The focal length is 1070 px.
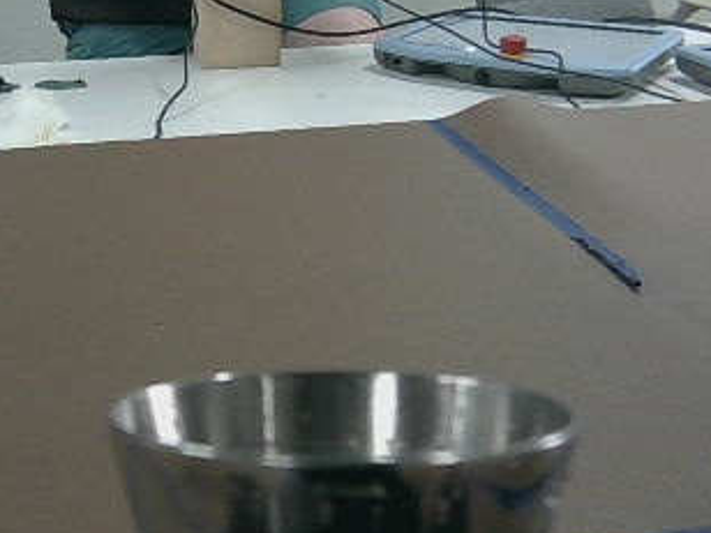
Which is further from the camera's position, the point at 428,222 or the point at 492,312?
the point at 428,222

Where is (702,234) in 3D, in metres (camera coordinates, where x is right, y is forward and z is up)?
(0.158, 0.510, 0.015)

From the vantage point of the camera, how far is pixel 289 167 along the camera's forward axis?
0.59m

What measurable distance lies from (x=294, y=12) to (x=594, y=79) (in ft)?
1.65

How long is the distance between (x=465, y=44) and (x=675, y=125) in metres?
0.57

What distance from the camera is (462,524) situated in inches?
7.41

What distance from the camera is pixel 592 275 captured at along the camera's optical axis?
0.47 metres

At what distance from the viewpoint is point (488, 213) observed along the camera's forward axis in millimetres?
530

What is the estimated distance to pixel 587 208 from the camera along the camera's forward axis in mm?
538

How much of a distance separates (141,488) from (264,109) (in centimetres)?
91.5

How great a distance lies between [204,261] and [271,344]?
0.08m

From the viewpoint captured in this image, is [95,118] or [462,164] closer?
[462,164]

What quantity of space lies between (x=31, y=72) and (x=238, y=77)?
0.25m

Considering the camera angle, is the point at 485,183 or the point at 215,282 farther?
the point at 485,183

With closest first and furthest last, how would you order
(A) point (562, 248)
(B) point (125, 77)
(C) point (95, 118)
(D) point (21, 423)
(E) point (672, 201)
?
1. (D) point (21, 423)
2. (A) point (562, 248)
3. (E) point (672, 201)
4. (C) point (95, 118)
5. (B) point (125, 77)

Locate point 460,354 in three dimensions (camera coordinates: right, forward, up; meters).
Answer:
(0.038, 0.399, -0.032)

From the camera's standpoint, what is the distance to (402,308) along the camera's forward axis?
434 mm

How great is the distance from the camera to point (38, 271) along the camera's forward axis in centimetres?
45.7

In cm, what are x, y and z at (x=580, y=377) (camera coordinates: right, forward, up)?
(7.8, 38.6, -3.8)

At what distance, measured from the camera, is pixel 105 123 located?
1027 mm

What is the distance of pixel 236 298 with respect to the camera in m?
0.44

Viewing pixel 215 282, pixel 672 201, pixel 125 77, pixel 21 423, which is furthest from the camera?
pixel 125 77

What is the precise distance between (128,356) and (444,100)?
776mm
